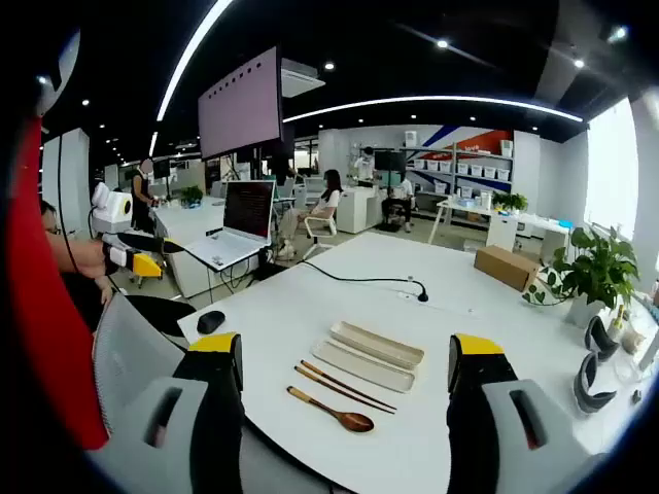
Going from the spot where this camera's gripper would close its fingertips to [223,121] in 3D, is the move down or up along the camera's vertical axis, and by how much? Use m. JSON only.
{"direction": "up", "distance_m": 0.563}

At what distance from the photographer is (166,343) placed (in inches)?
12.29

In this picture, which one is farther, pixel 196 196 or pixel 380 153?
pixel 380 153

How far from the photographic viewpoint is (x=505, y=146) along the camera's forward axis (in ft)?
13.20

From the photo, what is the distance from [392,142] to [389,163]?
250.2 cm

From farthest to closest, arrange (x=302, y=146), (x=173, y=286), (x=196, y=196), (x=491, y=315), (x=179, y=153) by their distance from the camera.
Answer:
(x=302, y=146) → (x=179, y=153) → (x=196, y=196) → (x=173, y=286) → (x=491, y=315)

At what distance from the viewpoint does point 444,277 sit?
81.9 centimetres

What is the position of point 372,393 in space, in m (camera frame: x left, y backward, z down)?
(-0.064, -0.354, 0.306)

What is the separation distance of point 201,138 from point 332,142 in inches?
234.65

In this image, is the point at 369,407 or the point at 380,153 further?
the point at 380,153

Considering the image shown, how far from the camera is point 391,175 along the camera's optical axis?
4.38m

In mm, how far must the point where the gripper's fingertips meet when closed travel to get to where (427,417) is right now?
350

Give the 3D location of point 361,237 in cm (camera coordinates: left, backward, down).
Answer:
(-13.2, -132.2, -2.2)

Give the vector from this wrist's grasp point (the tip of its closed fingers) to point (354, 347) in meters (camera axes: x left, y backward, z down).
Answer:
(-0.024, -0.353, 0.202)

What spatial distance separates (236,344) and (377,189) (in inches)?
195.24

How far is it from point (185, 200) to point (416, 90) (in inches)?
188.29

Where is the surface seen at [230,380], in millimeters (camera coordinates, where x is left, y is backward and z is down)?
(45, -67, 57)

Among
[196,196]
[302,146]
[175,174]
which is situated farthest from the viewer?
[302,146]

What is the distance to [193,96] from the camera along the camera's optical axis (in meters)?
2.71

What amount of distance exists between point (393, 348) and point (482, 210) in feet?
9.70

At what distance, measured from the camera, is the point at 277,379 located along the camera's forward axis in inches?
15.02

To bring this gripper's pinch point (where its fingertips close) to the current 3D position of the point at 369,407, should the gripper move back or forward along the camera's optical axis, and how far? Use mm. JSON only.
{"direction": "forward", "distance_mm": 194}

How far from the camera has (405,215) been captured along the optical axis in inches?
185.70

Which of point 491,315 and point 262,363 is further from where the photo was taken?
point 491,315

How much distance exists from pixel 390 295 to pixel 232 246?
2.101ft

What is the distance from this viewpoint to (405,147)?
5.87 meters

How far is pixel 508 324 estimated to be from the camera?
0.49m
